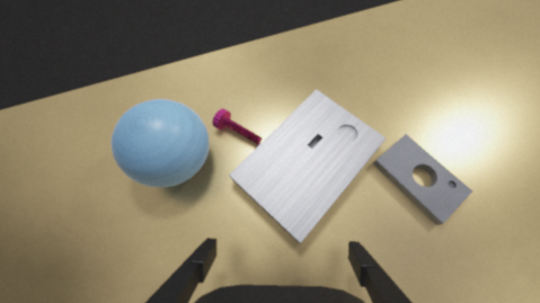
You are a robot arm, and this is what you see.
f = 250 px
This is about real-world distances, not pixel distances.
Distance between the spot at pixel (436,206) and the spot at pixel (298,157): 11.2 cm
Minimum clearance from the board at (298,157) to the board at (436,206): 0.4 cm
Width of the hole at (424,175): 1.9 cm
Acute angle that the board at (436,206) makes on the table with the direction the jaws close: 49°
